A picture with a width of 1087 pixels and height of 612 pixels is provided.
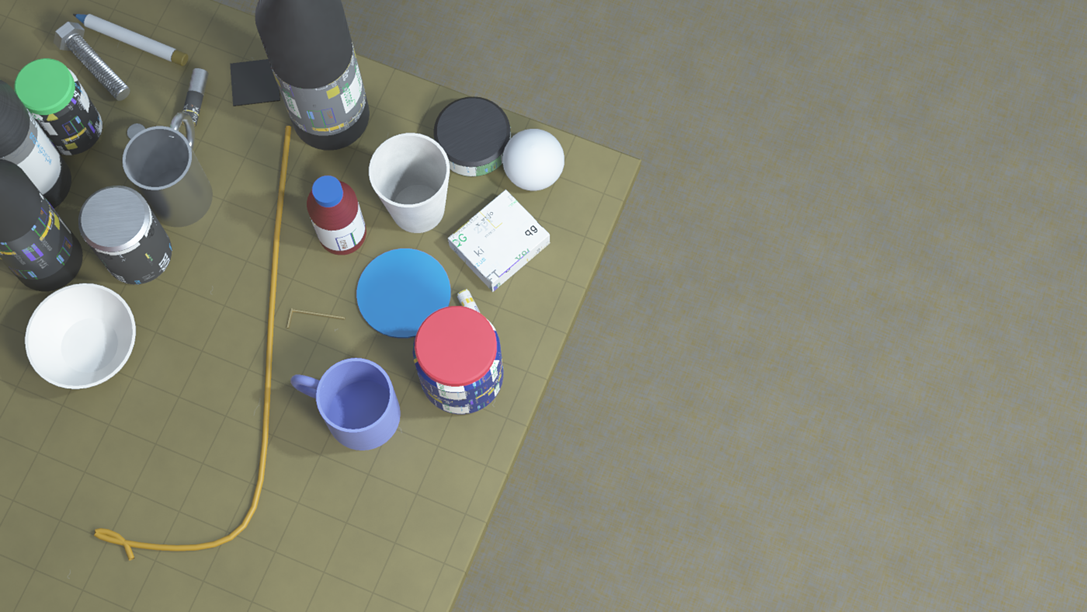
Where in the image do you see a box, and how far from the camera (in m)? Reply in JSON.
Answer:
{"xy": [499, 240], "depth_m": 1.765}

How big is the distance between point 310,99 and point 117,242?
0.812 ft

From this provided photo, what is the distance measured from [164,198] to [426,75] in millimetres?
913

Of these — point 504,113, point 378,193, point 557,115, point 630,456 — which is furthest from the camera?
point 557,115

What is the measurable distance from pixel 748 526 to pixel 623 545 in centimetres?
18.3

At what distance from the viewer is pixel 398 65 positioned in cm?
258.3

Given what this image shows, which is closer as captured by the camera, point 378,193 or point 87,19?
point 378,193

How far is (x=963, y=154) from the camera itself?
2.523 metres

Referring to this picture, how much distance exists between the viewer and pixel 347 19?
8.562 ft

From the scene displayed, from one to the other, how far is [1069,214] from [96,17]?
4.801ft

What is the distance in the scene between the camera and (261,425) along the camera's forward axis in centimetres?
173.1

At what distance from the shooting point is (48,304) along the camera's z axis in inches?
68.53

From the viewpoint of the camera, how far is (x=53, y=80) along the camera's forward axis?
5.683ft

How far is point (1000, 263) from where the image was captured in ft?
8.090

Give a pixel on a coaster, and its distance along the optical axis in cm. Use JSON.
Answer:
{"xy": [402, 291], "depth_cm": 177.2}

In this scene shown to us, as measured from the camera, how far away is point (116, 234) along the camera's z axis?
1684mm

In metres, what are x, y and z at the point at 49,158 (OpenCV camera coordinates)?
(-0.528, -0.158, 1.745)

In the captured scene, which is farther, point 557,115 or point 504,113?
point 557,115

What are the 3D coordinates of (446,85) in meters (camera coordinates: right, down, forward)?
(-0.152, -0.347, 2.571)
